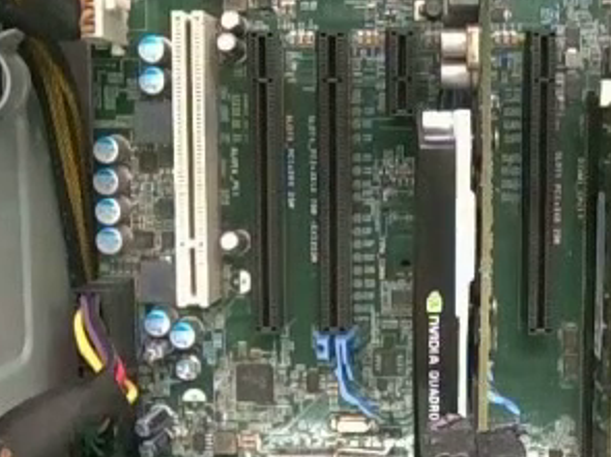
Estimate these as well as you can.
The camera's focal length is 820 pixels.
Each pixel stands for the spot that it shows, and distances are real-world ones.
Compute the norm of the vector from the spot at [262, 58] to the spot at [319, 230]. -> 5.4 centimetres
What depth does the camera see the spot at [578, 251] at? -> 23.9 centimetres
I'd like the distance from the camera to the spot at [262, 58]. -> 24.2 centimetres
